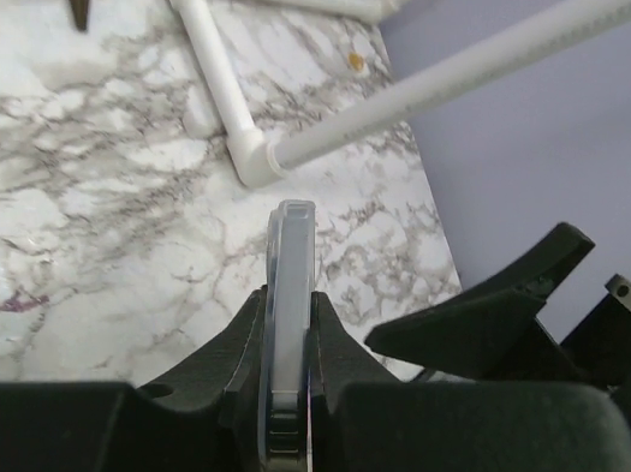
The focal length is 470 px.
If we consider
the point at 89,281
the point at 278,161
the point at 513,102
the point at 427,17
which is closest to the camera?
the point at 89,281

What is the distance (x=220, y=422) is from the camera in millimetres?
63

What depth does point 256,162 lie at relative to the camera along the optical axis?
1.295ft

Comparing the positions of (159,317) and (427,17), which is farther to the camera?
(427,17)

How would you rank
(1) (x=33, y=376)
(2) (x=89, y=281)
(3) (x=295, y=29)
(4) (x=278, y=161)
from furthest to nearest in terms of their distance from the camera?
(3) (x=295, y=29), (4) (x=278, y=161), (2) (x=89, y=281), (1) (x=33, y=376)

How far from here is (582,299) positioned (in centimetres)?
66.4

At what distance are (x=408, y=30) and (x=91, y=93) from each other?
1.796ft

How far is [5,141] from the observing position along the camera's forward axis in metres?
0.28

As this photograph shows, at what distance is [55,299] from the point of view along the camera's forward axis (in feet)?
0.92

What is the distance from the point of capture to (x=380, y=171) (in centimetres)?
61.6

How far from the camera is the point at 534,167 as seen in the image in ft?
2.19

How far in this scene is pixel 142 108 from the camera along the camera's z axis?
0.36 m

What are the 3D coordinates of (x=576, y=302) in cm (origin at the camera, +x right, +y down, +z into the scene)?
(37.2, 9.4, 66.8)

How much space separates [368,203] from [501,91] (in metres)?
0.28

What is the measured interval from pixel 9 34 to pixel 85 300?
177 mm

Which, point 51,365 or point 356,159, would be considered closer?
point 51,365

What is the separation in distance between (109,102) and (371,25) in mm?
486

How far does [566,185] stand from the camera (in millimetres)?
648

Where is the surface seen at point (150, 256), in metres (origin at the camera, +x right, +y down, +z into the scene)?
(-0.118, 0.015, 0.336)

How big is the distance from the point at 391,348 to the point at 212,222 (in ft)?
0.66

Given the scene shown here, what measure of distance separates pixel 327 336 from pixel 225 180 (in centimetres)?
32.3

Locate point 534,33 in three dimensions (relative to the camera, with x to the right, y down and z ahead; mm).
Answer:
(121, -112, 261)

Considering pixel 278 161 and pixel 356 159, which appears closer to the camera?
pixel 278 161
